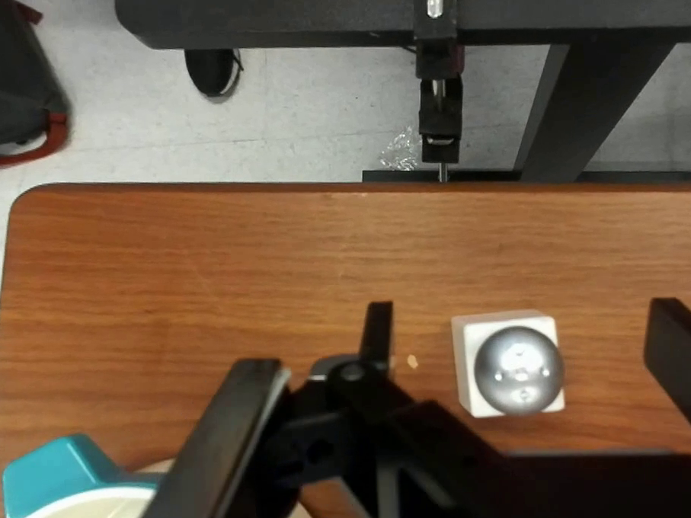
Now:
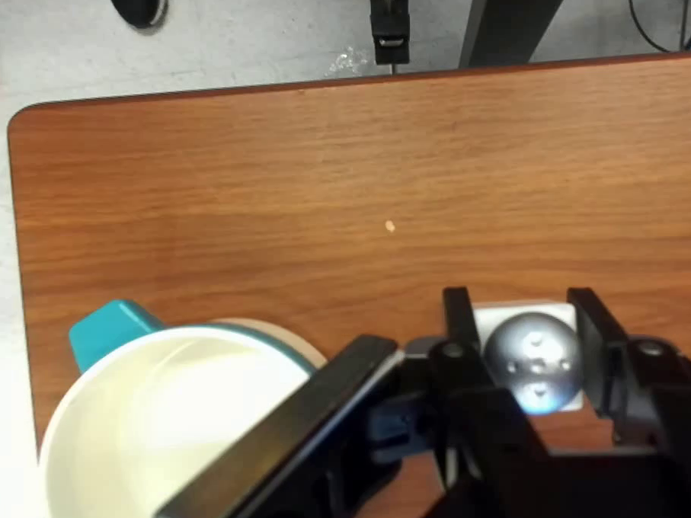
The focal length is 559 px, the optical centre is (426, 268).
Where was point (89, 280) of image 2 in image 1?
[63, 388]
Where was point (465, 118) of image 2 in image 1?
[514, 241]
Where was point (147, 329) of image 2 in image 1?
[92, 479]
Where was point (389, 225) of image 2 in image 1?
[412, 361]
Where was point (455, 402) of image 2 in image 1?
on the gripper
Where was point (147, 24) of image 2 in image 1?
[217, 93]
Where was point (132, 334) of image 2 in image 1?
[73, 485]
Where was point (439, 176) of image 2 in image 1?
[477, 307]
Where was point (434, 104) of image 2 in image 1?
[479, 222]
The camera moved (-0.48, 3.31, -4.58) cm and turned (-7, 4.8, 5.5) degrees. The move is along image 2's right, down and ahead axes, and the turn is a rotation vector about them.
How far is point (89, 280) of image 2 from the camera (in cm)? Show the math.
In image 1: (63, 388)
Lens distortion: small
Without the rotation = (63, 388) rotated by (7, -4.8, -5.5) degrees = (13, 361)
Shift in y = 361 − 280 = 81 px
Pixels from centre = 361 − 268 = 93 px
Depth = (focal length × move down − pixels from centre × move ahead) / shift = (559 × 3.31 − 93 × (-4.58)) / 81 = (1850.29 − (-425.94)) / 81 = 2276.23 / 81 = 28.1 cm
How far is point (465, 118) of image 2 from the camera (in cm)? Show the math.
In image 1: (514, 241)
Lens distortion: small
Without the rotation = (514, 241) rotated by (7, -4.8, -5.5) degrees = (461, 166)
Shift in y = 166 − 118 = 48 px
Pixels from centre = 166 − 268 = -102 px
Depth = (focal length × move down − pixels from centre × move ahead) / shift = (559 × 3.31 − (-102) × (-4.58)) / 48 = (1850.29 − 467.16) / 48 = 1383.13 / 48 = 28.8 cm
